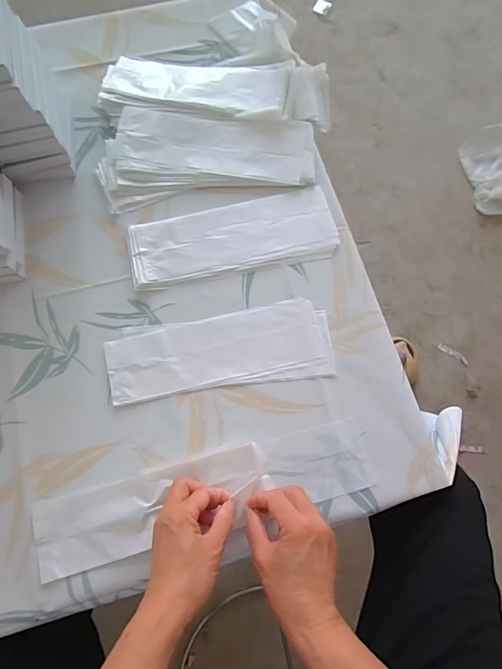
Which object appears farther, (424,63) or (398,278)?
(424,63)

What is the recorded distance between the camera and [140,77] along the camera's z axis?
0.56 m

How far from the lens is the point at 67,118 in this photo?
0.53m

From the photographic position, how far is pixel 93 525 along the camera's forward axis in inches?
16.32

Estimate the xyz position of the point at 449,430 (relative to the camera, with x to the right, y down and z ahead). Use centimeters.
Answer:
(25.0, 12.2, 51.0)

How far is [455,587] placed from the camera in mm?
432

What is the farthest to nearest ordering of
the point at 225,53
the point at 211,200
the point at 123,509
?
the point at 225,53
the point at 211,200
the point at 123,509

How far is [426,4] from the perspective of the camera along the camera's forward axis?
45.30 inches

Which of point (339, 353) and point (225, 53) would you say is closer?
point (339, 353)

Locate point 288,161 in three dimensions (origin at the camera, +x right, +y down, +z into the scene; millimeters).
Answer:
(48, -225, 525)

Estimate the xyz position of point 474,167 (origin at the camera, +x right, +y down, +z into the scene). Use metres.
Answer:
(0.568, -0.424, 1.026)

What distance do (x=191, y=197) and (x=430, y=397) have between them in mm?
699

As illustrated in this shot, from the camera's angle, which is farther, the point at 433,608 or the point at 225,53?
the point at 225,53

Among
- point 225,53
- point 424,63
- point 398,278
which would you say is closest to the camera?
point 225,53

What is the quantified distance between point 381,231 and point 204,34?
610 mm

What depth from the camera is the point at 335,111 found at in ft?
3.64

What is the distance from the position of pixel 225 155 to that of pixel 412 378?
2.053 feet

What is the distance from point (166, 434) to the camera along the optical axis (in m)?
0.45

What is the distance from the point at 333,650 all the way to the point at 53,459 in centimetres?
32.9

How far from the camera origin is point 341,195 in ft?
3.38

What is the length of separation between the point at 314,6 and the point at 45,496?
139.9 centimetres

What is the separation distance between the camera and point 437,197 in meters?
1.01

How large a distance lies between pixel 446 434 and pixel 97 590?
432mm
